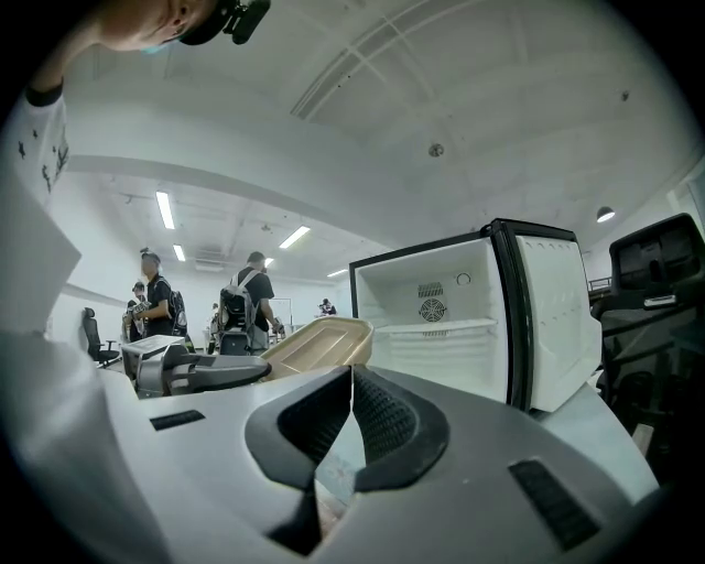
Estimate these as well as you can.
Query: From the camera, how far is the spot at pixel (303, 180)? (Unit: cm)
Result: 148 cm
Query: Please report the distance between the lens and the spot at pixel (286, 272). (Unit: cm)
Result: 489 cm
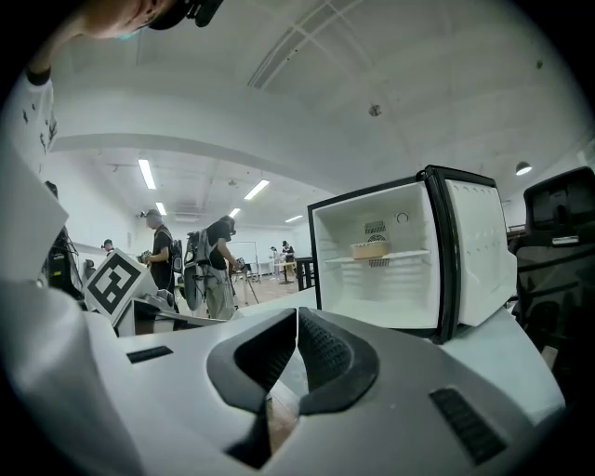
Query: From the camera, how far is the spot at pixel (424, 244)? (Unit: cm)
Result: 38 cm
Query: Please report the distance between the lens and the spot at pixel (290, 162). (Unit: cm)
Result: 168 cm
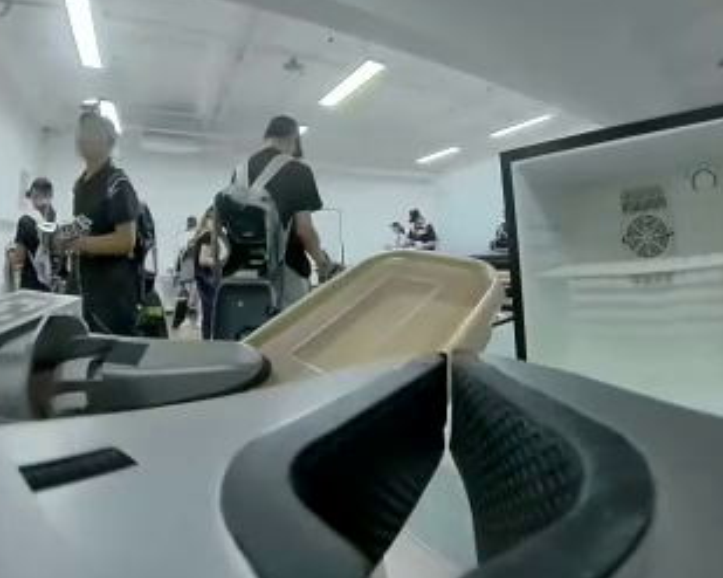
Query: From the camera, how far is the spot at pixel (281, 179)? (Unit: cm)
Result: 158 cm
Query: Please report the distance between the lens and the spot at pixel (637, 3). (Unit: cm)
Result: 173 cm
